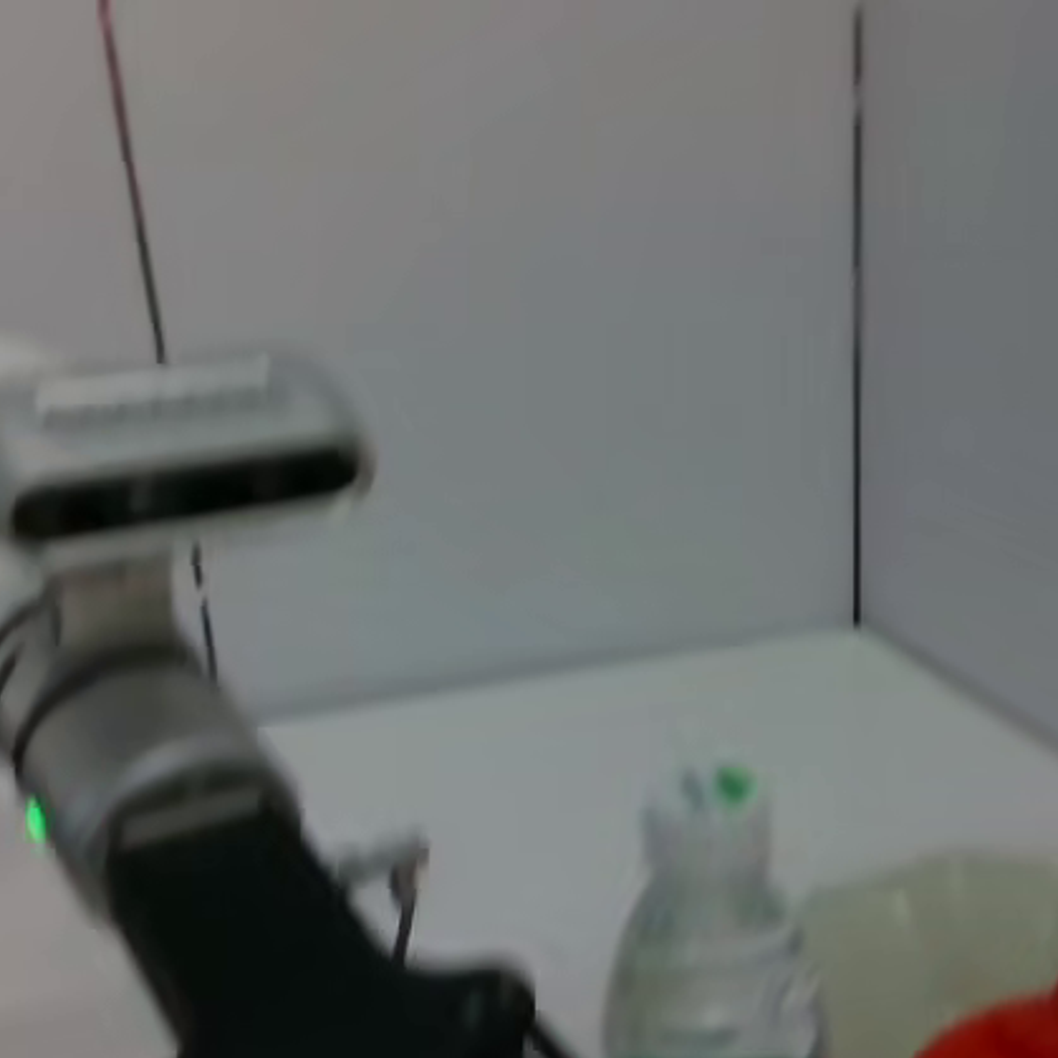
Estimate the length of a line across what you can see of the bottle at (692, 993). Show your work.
Actual size ≈ 5.3 cm
Edges: (606, 1000), (815, 984)
Apparent size = √((815 - 606)² + (1000 - 984)²) = 210 px
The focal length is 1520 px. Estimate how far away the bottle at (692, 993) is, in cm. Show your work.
Distance = focal length · actual size / apparent size = 1520 · 5.3 / 210 = 38.4 cm
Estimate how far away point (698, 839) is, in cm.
36.6
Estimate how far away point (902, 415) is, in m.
0.88
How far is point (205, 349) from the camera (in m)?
0.81
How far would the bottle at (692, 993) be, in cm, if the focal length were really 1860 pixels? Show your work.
Distance = focal length · actual size / apparent size = 1860 · 5.3 / 210 = 46.9 cm
